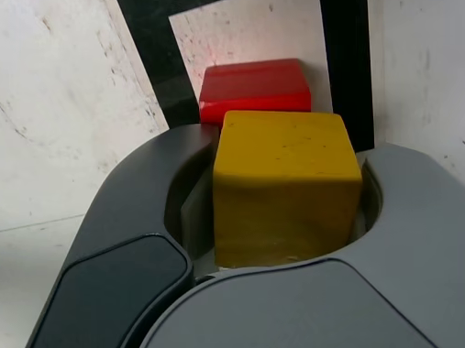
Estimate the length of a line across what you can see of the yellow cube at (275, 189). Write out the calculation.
True size ≈ 3.9 cm
Edges: (213, 189), (360, 189)
Size in pixels = 360 - 213 = 147 px
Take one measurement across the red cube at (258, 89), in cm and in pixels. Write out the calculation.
True size ≈ 4.1 cm
Edges: (199, 99), (306, 81)
Size in pixels = sqrt((306 - 199)^2 + (99 - 81)^2) = 109 px
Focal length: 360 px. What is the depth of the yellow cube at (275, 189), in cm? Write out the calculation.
Depth = focal length * true size / size in pixels = 360 * 3.9 / 147 = 9.6 cm
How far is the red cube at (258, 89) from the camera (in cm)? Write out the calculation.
Depth = focal length * true size / size in pixels = 360 * 4.1 / 109 = 13.5 cm
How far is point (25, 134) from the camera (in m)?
0.186
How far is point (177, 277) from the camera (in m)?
0.067
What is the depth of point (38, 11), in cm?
15.0
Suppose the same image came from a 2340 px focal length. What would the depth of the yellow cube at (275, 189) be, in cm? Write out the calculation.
Depth = focal length * true size / size in pixels = 2340 * 3.9 / 147 = 62.1 cm
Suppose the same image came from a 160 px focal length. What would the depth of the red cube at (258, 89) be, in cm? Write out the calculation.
Depth = focal length * true size / size in pixels = 160 * 4.1 / 109 = 6.0 cm
